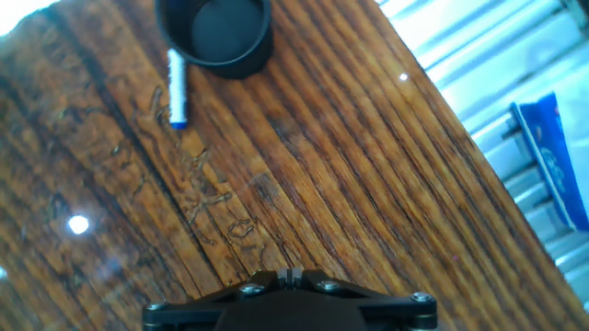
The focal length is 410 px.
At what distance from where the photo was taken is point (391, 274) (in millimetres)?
438

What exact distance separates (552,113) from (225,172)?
316 millimetres

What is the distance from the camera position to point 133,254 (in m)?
0.433

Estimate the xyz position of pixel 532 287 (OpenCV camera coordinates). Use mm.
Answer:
(249, 133, 442)

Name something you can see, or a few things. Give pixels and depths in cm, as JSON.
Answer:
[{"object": "pen holder", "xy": [216, 33], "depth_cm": 41.4}]

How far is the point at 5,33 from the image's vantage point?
1.355 ft

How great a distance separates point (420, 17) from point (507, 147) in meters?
0.161

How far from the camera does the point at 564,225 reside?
1.439 feet

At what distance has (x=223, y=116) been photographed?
0.424 m

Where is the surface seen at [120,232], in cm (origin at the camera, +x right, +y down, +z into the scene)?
(-18.3, 7.3, 43.1)

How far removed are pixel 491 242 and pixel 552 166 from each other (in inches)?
3.79

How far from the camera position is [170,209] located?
1.411 feet

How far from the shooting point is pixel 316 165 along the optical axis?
0.429 metres

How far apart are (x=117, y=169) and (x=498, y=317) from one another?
0.427 metres

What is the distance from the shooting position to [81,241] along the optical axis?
431 millimetres
